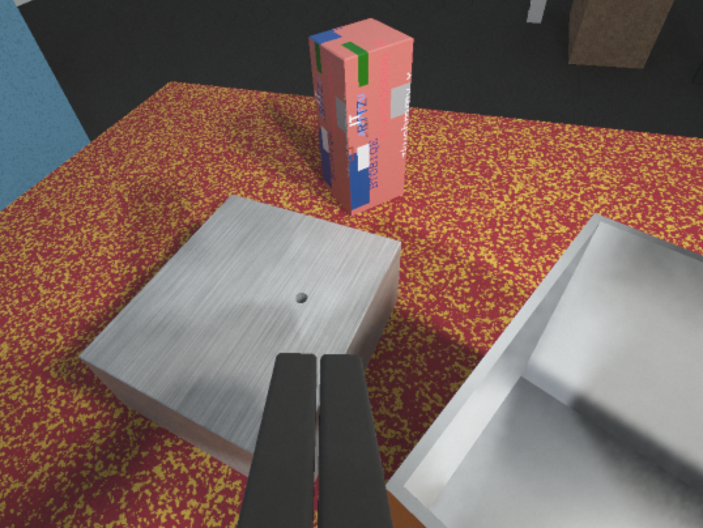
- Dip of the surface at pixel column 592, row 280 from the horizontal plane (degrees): 90
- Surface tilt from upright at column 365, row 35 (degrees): 90
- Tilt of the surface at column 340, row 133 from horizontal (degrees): 90
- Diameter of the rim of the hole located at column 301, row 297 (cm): 0.6
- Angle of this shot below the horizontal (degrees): 49
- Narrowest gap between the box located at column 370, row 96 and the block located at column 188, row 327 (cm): 5.9
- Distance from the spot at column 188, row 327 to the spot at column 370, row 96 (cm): 16.9
